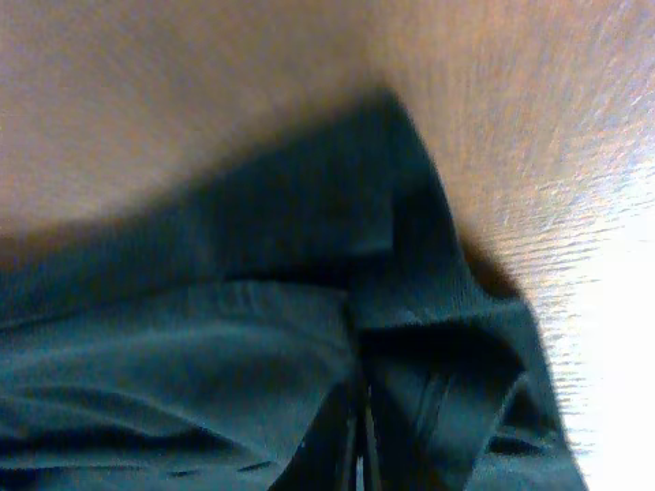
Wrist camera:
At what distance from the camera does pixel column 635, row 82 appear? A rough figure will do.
Its depth is about 9 centimeters.

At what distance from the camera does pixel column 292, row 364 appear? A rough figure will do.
Its depth is about 15 centimeters.

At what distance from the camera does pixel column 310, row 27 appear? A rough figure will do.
Its depth is about 11 centimeters.

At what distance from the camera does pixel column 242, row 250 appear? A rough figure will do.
Its depth is about 15 centimeters.

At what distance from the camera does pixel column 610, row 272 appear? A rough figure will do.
Its depth is about 11 centimeters.

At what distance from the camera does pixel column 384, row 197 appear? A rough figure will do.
Its depth is about 12 centimeters.

